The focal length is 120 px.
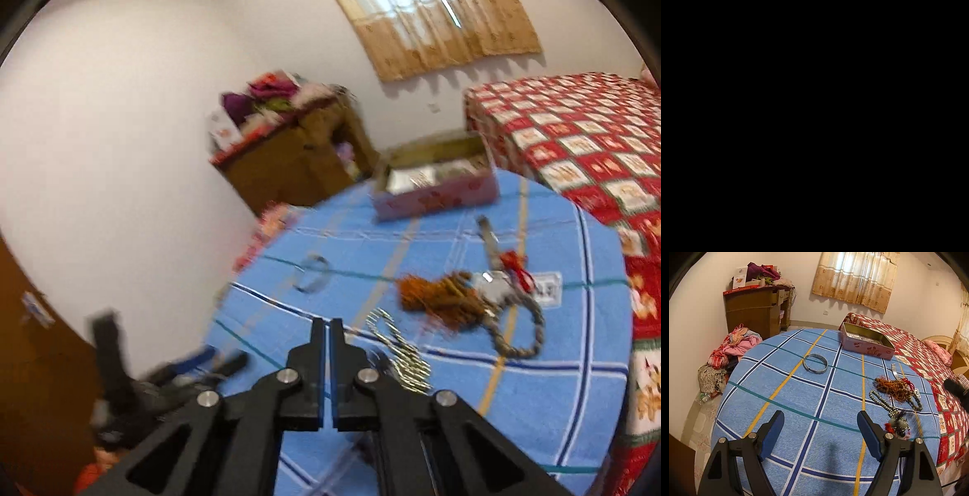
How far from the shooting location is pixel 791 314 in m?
1.91

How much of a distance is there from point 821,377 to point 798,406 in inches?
3.51

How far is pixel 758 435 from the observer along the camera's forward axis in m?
0.07

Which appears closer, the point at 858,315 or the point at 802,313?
the point at 858,315

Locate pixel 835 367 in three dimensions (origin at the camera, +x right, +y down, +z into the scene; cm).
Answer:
(3.7, -3.3, 28.0)

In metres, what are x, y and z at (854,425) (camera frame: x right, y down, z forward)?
(0.057, 0.071, 0.173)

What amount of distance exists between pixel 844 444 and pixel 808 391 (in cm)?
11.1

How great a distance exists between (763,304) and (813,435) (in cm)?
116.0

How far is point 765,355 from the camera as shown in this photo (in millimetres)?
257

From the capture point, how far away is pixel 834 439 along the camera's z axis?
0.489 feet

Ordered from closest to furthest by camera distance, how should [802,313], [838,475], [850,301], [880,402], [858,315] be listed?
1. [838,475]
2. [880,402]
3. [858,315]
4. [850,301]
5. [802,313]

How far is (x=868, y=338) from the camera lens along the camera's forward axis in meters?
0.47

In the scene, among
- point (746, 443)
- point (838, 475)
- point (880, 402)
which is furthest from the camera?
point (880, 402)

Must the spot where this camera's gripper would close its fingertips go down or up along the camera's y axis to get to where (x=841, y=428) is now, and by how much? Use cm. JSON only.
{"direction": "down", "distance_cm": 3.7}

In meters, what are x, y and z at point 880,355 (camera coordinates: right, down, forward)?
(0.213, -0.091, 0.363)

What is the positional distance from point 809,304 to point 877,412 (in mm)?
2201

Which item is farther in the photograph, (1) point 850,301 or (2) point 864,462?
(1) point 850,301

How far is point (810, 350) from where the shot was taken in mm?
316

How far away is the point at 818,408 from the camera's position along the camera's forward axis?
18.5 centimetres

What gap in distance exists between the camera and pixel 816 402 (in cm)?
19.4

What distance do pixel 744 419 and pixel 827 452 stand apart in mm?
128

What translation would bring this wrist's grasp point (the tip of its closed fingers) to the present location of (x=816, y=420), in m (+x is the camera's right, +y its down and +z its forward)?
(-0.005, 0.024, 0.036)

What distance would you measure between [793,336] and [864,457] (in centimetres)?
36.7

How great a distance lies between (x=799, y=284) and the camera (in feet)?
4.89

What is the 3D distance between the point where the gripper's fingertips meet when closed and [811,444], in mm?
50

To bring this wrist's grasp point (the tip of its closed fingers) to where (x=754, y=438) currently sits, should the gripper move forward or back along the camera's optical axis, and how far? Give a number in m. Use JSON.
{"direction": "back", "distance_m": 0.068}

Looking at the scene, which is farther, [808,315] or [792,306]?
[808,315]
